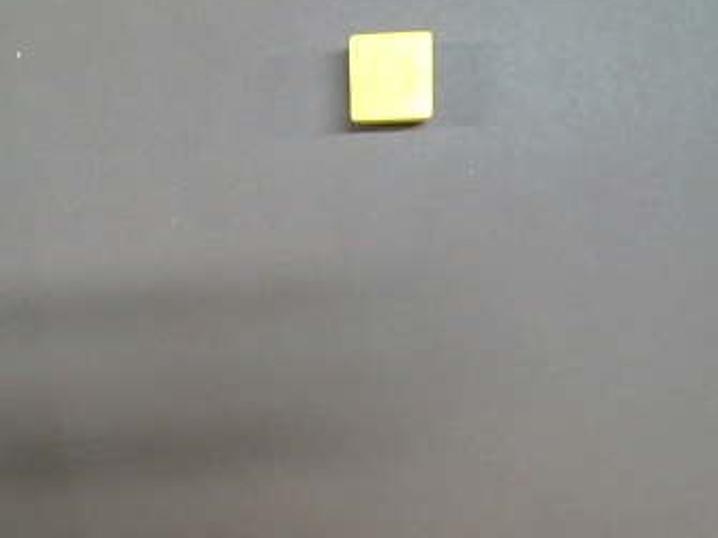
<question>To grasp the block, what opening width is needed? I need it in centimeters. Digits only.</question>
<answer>4.9</answer>
